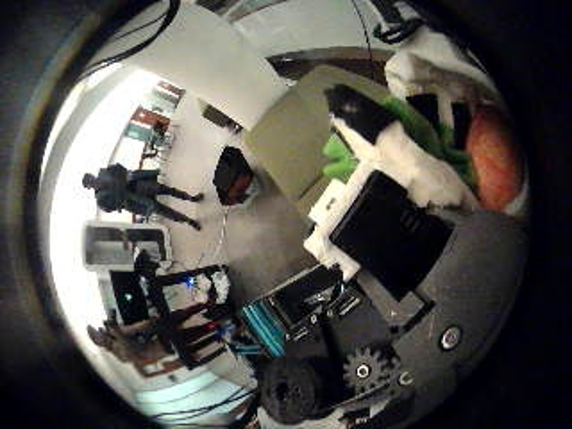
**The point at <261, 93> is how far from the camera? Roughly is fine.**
Around 738 mm

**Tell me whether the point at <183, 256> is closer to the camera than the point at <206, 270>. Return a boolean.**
False

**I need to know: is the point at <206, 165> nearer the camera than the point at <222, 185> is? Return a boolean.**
False

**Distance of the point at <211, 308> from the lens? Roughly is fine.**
Around 1153 mm

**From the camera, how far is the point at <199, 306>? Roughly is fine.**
Around 1310 mm

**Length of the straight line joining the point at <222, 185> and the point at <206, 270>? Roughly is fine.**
Around 856 mm

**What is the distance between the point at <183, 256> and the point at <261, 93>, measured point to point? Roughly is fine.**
Around 2823 mm

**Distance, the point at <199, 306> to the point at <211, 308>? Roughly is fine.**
Around 368 mm

